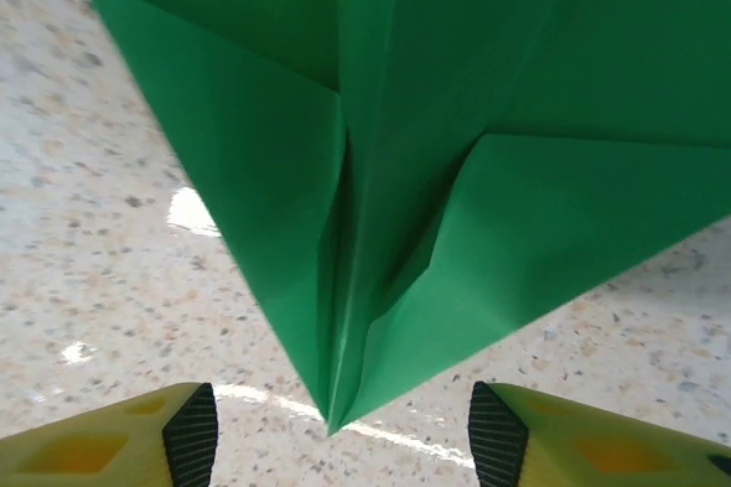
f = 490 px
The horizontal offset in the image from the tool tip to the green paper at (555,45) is 0.040 metres right.
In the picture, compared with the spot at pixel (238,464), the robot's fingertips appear higher.
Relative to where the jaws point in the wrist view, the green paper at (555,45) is 0.063 metres up.
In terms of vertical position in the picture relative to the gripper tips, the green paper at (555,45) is further up.
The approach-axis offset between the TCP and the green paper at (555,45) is 0.030 metres.
